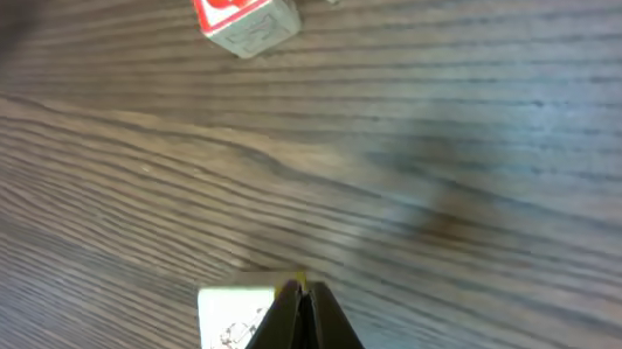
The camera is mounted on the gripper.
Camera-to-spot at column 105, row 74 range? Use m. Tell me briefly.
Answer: Somewhere near 0.191 m.
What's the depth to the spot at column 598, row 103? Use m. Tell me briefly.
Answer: Its depth is about 0.121 m.
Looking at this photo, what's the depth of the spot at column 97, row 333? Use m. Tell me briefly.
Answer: Somewhere near 0.191 m.
